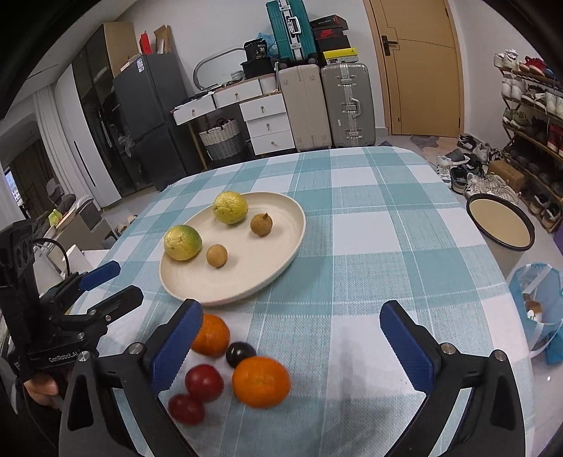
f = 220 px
Input: In the actual world, the dark plum at [240, 353] is how far from the surface at [278, 145] (millimeters)?
Output: ~1857 mm.
Input: which one closer to camera, the surface at [277, 188] or the dark plum at [240, 353]?
Output: The dark plum at [240, 353].
Input: Guess how far the surface at [417, 185] is from the lens. In millimeters, please.
Output: ~317 mm.
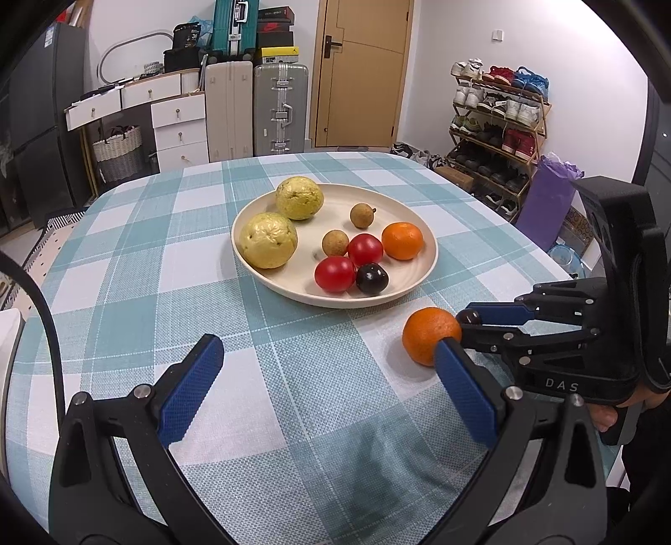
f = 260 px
Input: In the actual world, the shoe rack at [498, 126] is how far from the surface at [212, 124] (millimeters)?
Output: ~2226 mm.
Input: which one closer to camera, the door at [360, 71] or the shoe rack at [498, 126]?
Output: The shoe rack.
Input: Guess how far the surface at [336, 75] is from the lens. In millimeters, please.
Output: ~2196 mm.
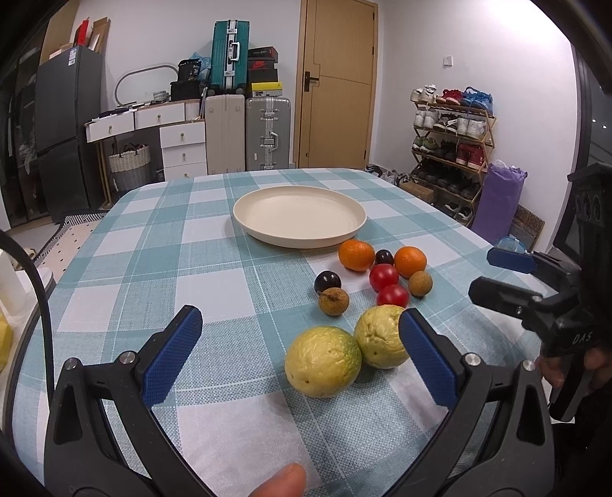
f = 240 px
Input: In the actual world, the cream plate at [299, 221] is how far from the checked tabletop at [214, 268] (millimeters)?
Output: ~157 mm.
Input: which one closer to camera, the surface at [282, 61] or the cream plate at [299, 221]?
Output: The cream plate at [299, 221].
Input: Guess how far the surface at [147, 106] is from the lens. In millimeters, please.
Output: ~1328 mm.
